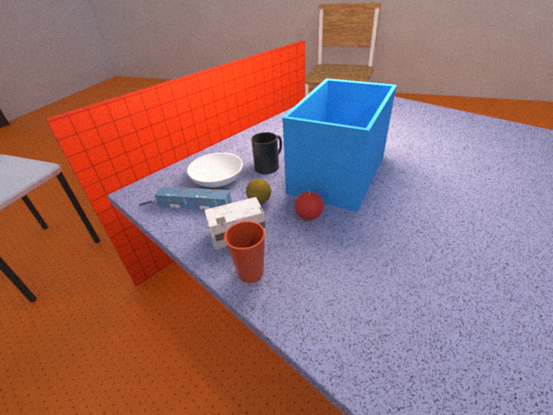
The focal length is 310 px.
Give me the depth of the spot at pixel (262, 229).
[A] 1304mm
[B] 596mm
B
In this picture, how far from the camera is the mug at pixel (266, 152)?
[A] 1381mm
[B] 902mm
B
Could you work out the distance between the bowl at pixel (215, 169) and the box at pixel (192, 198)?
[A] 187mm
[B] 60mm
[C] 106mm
A
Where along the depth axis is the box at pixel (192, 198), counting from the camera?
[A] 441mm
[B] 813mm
B
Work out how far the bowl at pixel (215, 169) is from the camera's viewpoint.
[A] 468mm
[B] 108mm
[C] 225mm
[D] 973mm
D
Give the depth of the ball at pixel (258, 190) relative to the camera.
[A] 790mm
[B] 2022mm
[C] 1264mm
A
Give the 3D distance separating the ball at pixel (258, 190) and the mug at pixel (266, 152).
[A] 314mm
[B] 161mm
B
